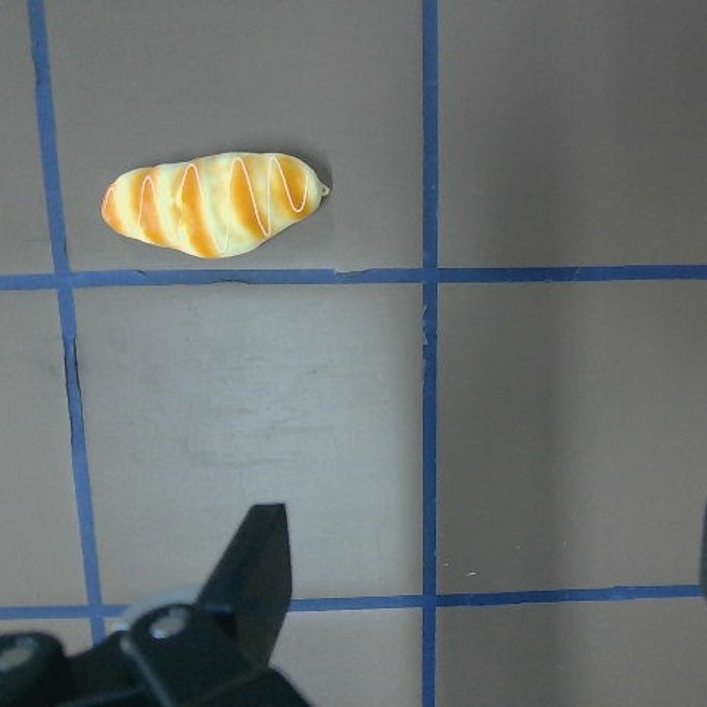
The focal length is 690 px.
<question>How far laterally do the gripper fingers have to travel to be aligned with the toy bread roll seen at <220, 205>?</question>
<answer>left: 15 centimeters</answer>
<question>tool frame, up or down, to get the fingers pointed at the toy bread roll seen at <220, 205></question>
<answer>up</answer>
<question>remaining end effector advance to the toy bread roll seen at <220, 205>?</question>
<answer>27 centimeters</answer>
